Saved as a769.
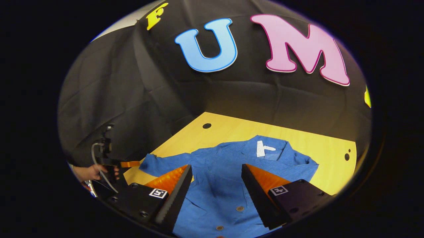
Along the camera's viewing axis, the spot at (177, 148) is 54.3 cm out.
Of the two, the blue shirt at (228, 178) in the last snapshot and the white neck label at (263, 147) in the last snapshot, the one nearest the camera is the blue shirt.
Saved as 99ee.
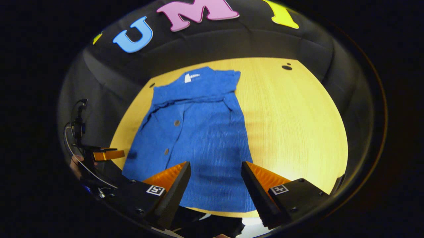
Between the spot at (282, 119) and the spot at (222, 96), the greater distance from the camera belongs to the spot at (222, 96).
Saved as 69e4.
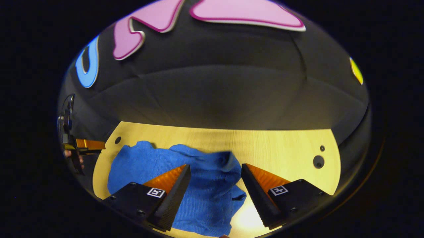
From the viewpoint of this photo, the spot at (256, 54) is 11.9 cm away.
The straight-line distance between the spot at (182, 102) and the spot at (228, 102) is 11.5 cm.
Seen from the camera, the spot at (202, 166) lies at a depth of 25.0 cm.
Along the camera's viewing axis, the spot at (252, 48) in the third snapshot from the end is 29.1 cm out.
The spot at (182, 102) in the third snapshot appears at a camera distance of 25.8 cm.
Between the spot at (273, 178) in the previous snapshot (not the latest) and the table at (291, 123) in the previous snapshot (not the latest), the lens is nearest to the spot at (273, 178) in the previous snapshot (not the latest).
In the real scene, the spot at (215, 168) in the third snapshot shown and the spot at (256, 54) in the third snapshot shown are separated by 28.3 cm, point to point.
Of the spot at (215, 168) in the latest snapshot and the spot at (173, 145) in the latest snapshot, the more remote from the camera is the spot at (173, 145) in the latest snapshot.
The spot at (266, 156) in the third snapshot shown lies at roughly 25.1 cm from the camera.
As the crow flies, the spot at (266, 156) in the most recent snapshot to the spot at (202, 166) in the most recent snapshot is 17.5 cm.
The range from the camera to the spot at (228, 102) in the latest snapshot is 23.2 cm.
